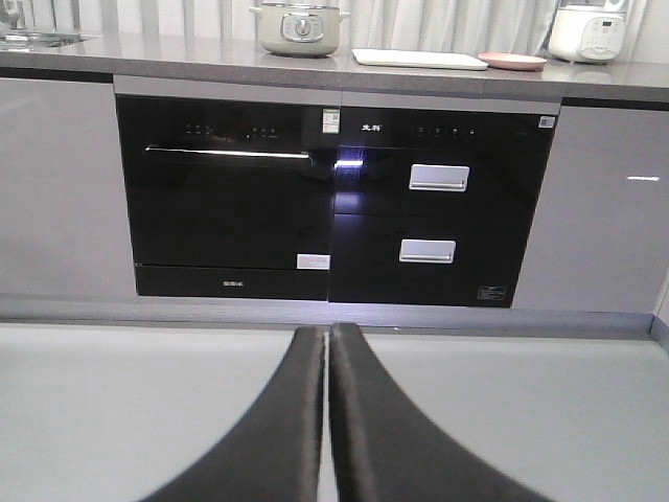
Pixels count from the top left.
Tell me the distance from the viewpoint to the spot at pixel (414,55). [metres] about 1.640 m
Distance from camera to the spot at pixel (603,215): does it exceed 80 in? no
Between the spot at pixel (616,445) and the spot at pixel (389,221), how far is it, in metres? about 0.808 m
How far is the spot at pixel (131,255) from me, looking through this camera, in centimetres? about 153.6 cm
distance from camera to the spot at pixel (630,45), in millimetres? about 1927 mm
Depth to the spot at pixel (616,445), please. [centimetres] about 130.1 cm
